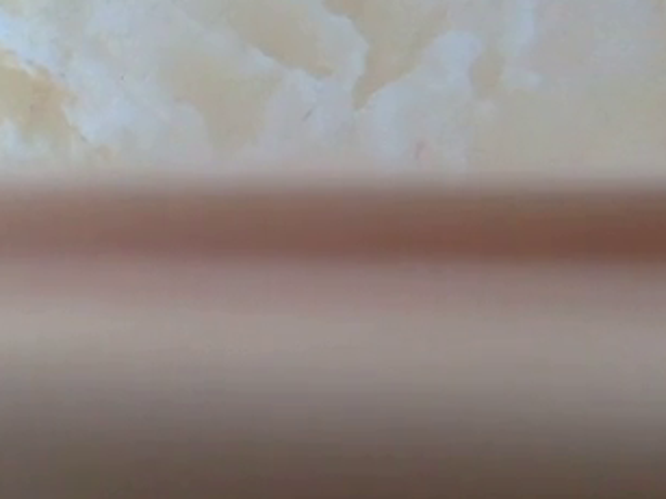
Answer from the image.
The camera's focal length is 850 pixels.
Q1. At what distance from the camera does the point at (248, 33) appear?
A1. Approx. 14.8 cm.

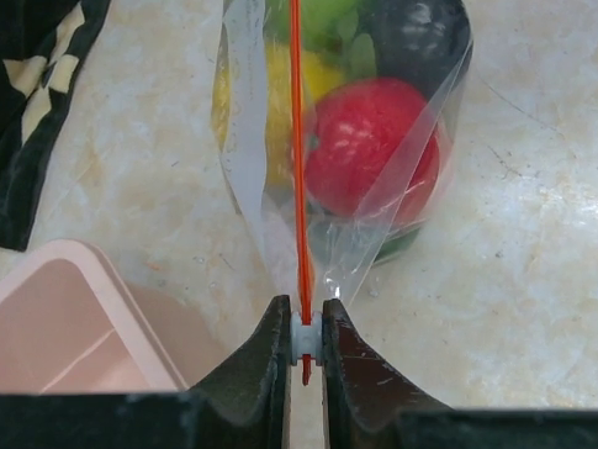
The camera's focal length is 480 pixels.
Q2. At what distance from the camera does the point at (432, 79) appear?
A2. Approx. 23.4 cm.

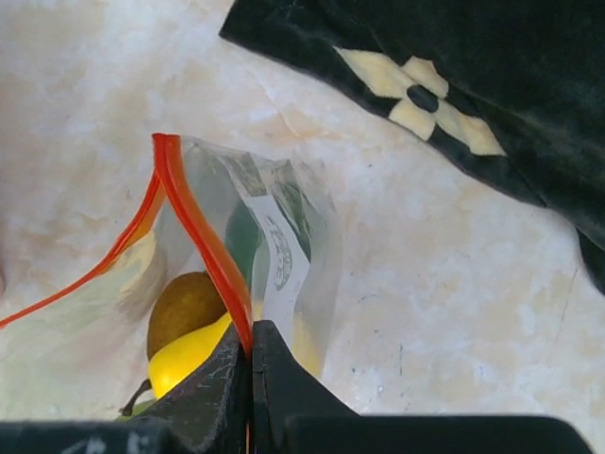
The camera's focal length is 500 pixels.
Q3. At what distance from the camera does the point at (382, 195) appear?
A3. Approx. 41.4 cm.

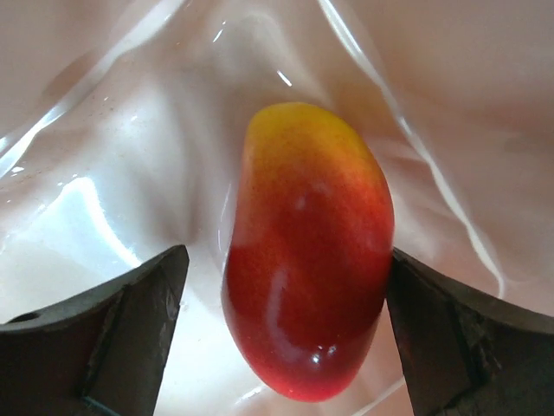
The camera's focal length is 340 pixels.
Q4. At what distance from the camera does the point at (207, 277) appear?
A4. Approx. 17.0 cm.

